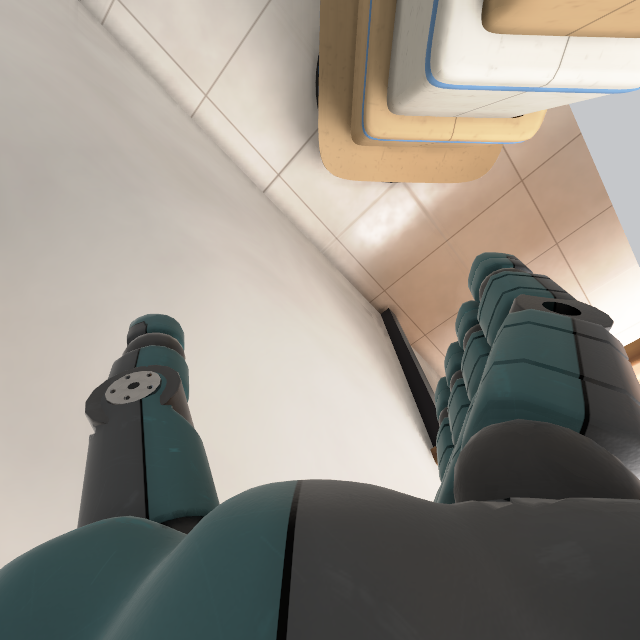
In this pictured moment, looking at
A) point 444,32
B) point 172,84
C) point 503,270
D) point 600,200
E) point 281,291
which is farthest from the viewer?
point 600,200

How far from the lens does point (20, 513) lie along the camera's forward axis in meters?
0.14

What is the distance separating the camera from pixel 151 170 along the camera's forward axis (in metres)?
0.47

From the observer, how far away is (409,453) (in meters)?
0.53

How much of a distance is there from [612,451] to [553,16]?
1.269 feet

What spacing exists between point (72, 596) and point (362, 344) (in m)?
0.73

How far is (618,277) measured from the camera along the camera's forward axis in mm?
1154

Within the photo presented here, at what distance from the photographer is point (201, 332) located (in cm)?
31.4

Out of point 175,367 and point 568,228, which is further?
point 568,228

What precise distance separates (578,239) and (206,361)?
1402mm

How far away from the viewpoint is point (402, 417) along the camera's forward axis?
2.056ft

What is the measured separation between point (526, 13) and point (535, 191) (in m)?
0.97

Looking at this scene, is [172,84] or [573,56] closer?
[573,56]

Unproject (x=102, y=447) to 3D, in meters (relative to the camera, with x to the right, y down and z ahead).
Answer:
(-0.067, 0.039, 0.087)

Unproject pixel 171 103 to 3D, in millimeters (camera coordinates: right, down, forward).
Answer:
(-436, -635, 831)

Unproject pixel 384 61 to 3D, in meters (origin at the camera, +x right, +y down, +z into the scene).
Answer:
(0.108, -0.433, 0.475)

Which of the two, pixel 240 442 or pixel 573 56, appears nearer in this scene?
pixel 240 442

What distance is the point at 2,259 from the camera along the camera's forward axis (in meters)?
0.21

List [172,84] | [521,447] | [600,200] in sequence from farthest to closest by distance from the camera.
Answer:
[600,200], [172,84], [521,447]

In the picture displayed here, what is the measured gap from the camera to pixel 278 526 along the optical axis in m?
0.03

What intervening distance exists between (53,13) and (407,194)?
0.97 metres

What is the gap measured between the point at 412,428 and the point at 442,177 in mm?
685

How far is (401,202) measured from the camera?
3.348ft
